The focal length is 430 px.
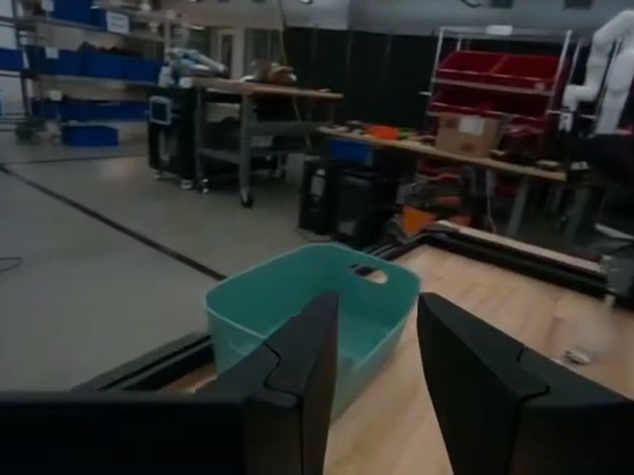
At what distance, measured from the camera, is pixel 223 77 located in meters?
4.04

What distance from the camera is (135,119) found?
4.95 meters

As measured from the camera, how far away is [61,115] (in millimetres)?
4569

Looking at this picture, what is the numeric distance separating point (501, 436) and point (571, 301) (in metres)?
0.64

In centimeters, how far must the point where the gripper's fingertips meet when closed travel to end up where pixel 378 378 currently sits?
31.0

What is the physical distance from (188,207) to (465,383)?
140.83 inches

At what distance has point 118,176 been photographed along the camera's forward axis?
412.7 centimetres

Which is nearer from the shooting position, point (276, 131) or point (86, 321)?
point (86, 321)

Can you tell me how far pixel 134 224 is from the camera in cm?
300.8

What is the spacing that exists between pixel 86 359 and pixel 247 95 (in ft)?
8.61

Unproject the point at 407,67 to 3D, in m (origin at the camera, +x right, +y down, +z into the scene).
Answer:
(0.947, -1.770, 4.408)

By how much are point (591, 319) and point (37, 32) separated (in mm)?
5355

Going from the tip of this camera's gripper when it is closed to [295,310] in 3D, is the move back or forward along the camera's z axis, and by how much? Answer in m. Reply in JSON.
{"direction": "forward", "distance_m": 0.368}

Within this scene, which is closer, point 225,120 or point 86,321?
point 86,321

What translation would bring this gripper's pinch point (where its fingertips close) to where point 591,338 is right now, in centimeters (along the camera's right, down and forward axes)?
(32.1, 10.5, 39.3)

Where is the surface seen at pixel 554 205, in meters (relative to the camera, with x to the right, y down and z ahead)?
(1.937, -0.265, 3.358)

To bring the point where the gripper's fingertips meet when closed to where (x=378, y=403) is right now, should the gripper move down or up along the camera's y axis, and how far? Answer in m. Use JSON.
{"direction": "down", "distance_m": 0.123}

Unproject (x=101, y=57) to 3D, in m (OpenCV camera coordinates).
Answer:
(-2.191, -1.836, 4.492)

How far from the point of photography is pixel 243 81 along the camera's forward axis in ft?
12.69

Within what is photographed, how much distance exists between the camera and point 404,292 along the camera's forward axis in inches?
17.57

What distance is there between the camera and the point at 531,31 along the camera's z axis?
3695mm

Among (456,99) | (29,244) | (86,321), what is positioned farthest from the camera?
(456,99)

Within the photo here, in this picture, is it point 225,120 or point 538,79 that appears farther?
point 225,120

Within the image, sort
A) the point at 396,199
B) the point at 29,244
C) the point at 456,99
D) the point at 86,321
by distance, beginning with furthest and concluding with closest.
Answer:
the point at 456,99 > the point at 396,199 > the point at 29,244 > the point at 86,321

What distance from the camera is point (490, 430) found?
6.6cm

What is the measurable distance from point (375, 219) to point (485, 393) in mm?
3005

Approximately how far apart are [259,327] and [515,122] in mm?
3384
